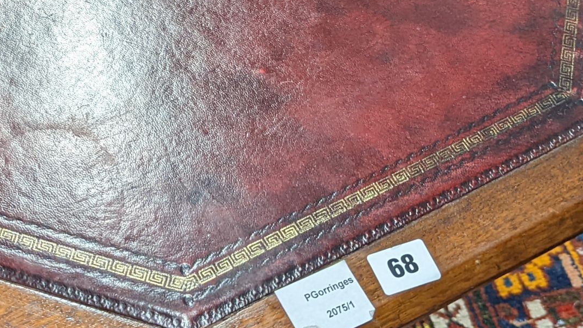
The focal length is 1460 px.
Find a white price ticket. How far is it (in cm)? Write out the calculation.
Location: (326, 302)
Endpoints: (277, 299), (371, 302)
Apparent span = √((371 − 277)² + (302 − 299)²) = 94 px
Actual span ≈ 4.4 cm
Distance = focal length × actual span / apparent span = 1460 × 4.4 / 94 = 68.3 cm
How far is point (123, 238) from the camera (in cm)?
70.1
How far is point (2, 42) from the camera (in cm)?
75.7
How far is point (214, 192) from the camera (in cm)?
71.4
